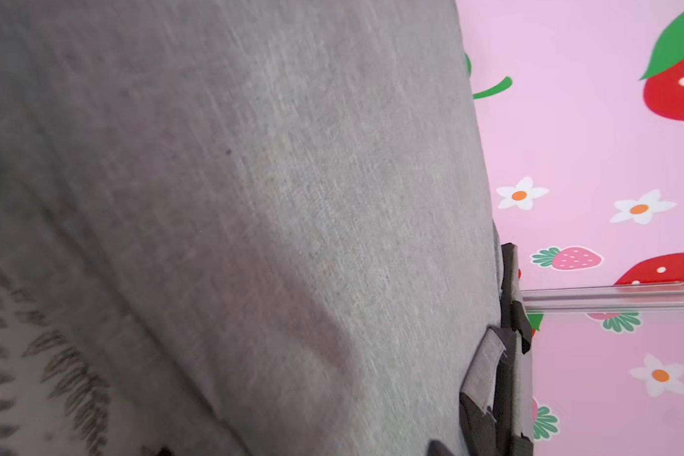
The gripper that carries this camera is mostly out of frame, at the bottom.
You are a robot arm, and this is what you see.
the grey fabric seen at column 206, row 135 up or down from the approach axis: up
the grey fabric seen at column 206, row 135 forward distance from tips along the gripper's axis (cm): 2.2
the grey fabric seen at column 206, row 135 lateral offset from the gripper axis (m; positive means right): -0.025
